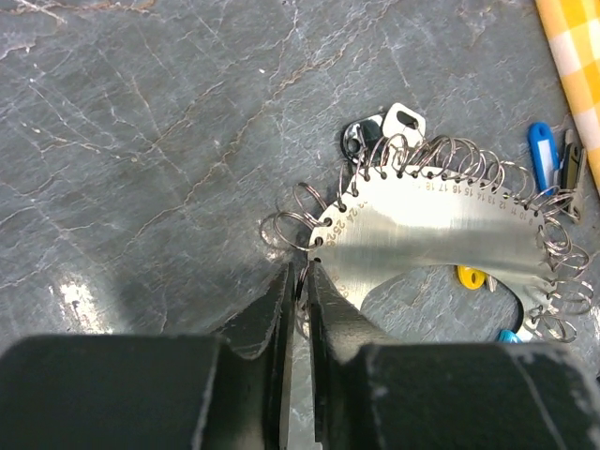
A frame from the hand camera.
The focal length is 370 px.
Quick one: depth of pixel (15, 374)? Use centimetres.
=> 3.2
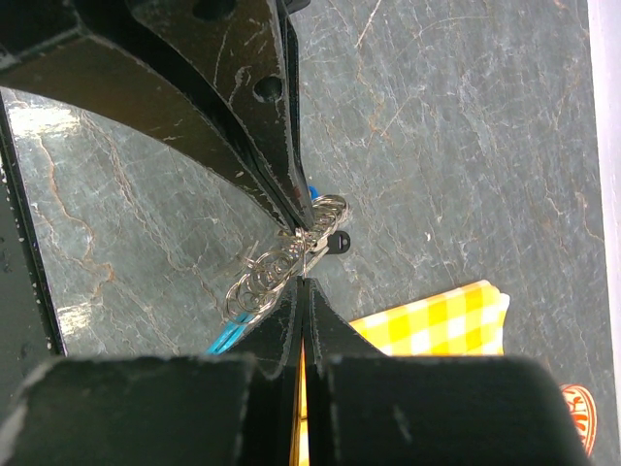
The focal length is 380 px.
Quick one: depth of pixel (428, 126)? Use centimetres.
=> 41.1
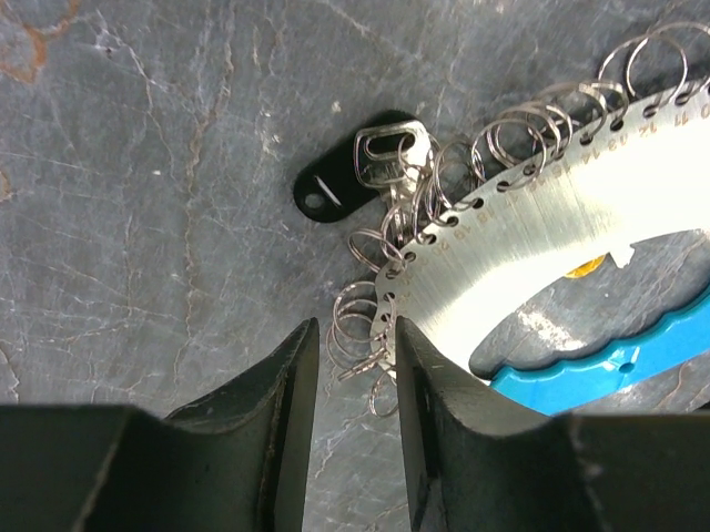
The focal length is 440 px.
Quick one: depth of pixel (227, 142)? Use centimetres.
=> 13.8
